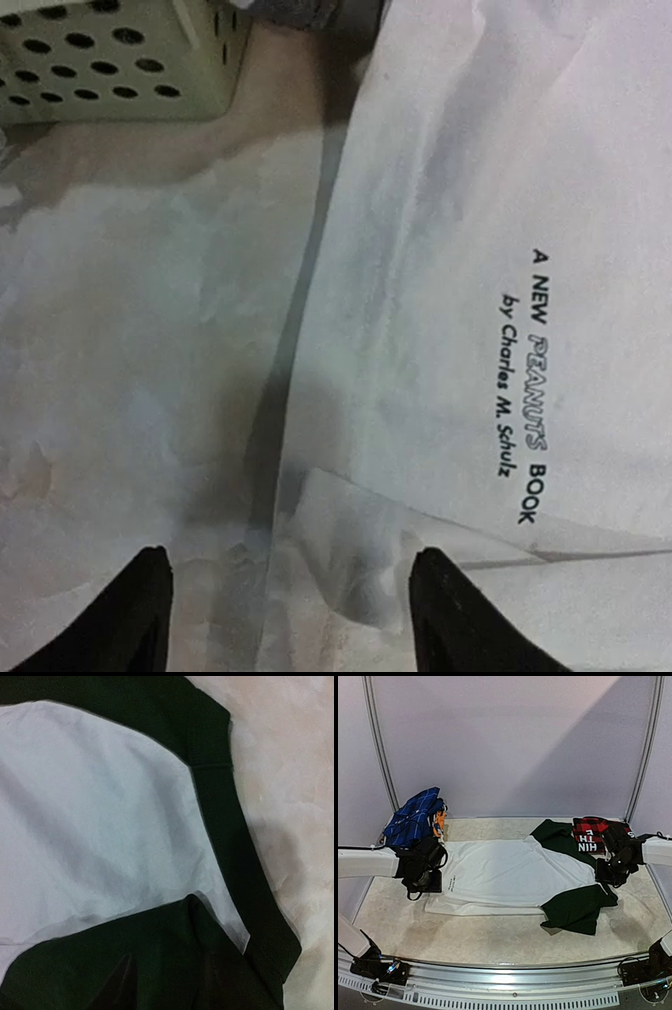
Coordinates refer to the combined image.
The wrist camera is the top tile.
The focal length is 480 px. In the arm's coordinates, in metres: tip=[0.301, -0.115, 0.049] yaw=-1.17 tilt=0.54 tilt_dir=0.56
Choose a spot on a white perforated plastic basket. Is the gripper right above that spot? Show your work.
White perforated plastic basket: at (83, 56)
Spot straight below the gripper: (305, 514)
Gap right in the picture ≈ -0.059 m
Gap up in the picture ≈ 0.130 m
Picture right, in the arm's axes = (cos(yaw), sin(yaw)) = (cos(-1.17), sin(-1.17)) = (0.390, -0.921)
Picture up, in the arm's axes = (-sin(yaw), cos(yaw)) = (0.921, 0.390)
Move = gap right × picture right + gap up × picture up = -0.059 × (0.390, -0.921) + 0.130 × (0.921, 0.390) = (0.097, 0.105) m
New position = tip + move = (0.301, -0.115) + (0.097, 0.105) = (0.398, -0.010) m
Distance to move = √(0.097² + 0.105²) = 0.143 m
Lined up (within 0.02 m)? 0.143 ≥ 0.02, so no
